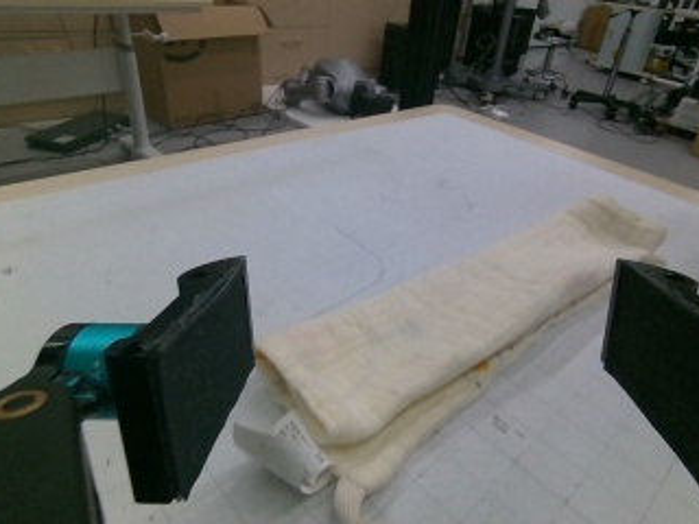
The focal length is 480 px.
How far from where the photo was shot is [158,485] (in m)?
0.070

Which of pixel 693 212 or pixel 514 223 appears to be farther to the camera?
pixel 693 212

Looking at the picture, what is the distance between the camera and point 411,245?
342 millimetres

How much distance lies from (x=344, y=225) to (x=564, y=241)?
0.525 feet

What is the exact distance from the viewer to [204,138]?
2253 mm

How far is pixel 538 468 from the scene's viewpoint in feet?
0.644

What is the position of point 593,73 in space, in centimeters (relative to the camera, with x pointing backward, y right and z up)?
(-355.2, 190.2, 147.5)

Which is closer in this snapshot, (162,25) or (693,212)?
(693,212)

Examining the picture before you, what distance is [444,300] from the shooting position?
0.260m

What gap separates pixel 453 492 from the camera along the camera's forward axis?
0.186 m

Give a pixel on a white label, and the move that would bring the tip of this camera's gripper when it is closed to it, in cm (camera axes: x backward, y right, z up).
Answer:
(285,444), offset (-5.9, -4.0, -5.8)

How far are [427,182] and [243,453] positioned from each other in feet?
1.007

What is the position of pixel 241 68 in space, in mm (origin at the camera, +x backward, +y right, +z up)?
(-2406, -534, 967)

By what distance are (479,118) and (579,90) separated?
10.519 ft

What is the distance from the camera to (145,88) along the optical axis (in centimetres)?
231.3

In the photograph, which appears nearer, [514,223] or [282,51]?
[514,223]

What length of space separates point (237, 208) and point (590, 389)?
0.889 feet

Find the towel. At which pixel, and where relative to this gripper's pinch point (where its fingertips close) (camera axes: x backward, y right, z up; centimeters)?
(455,322), offset (-13.2, 3.8, -2.4)

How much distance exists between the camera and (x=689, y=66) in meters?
3.268
